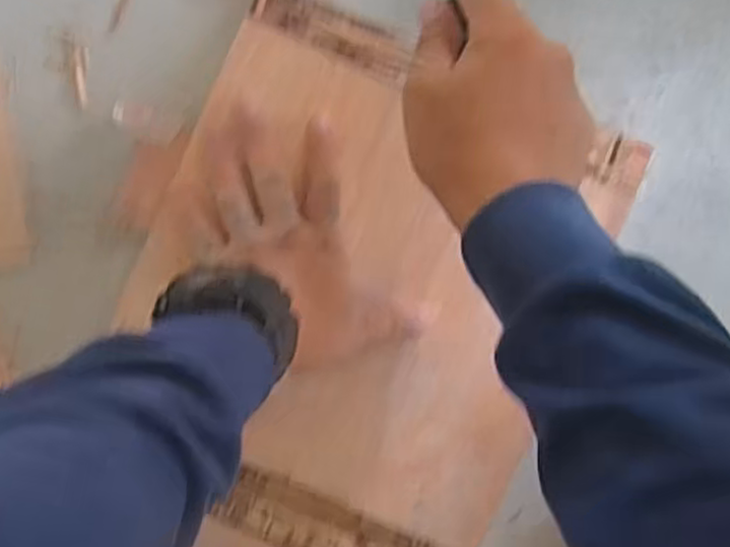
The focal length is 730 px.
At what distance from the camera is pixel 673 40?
0.49 metres

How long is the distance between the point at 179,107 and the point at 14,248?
0.14 meters

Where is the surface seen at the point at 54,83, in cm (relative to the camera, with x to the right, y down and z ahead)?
(-19.9, -12.1, 45.0)

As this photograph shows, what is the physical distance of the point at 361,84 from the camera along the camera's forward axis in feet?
1.50

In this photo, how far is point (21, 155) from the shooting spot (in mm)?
453

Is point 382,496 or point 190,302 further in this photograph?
point 382,496

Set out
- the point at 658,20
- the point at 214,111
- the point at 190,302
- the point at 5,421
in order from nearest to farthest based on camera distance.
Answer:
1. the point at 5,421
2. the point at 190,302
3. the point at 214,111
4. the point at 658,20

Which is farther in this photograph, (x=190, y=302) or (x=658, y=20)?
(x=658, y=20)

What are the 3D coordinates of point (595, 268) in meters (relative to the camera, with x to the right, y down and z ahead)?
(0.084, -0.002, 0.276)

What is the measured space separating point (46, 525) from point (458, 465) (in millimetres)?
321

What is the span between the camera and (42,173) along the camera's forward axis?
455 mm

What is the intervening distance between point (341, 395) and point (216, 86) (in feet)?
0.69

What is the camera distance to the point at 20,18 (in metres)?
0.44

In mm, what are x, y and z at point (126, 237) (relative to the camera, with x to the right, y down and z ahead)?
(-154, -23, 462)

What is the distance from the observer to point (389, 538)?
489 millimetres

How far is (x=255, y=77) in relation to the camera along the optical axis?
445mm

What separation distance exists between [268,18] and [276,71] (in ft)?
0.11

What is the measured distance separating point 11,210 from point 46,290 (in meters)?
0.06

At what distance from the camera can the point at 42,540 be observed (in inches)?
7.71

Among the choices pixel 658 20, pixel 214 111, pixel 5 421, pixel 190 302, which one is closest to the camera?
pixel 5 421

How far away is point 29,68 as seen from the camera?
44.7cm

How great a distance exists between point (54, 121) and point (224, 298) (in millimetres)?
207

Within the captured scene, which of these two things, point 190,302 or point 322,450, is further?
point 322,450
